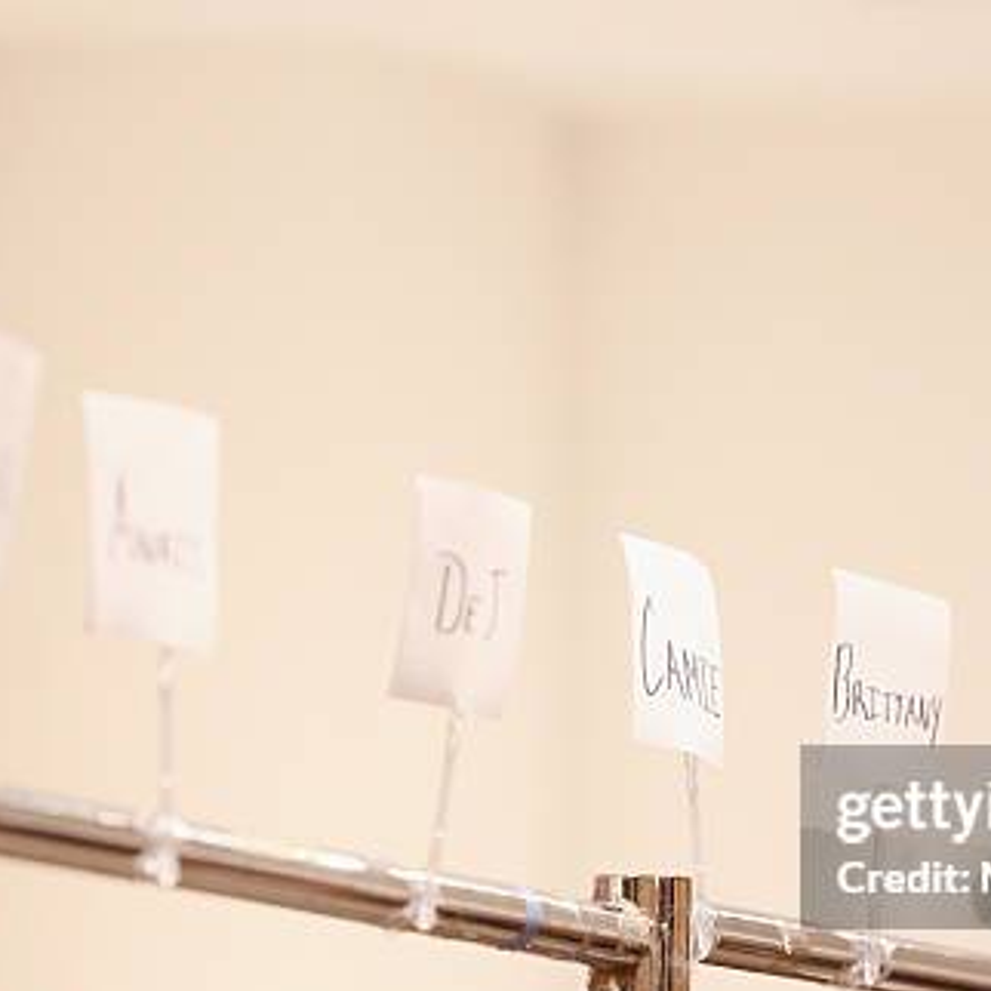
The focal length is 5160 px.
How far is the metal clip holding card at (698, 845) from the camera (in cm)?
225.3
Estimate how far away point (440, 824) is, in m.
2.079
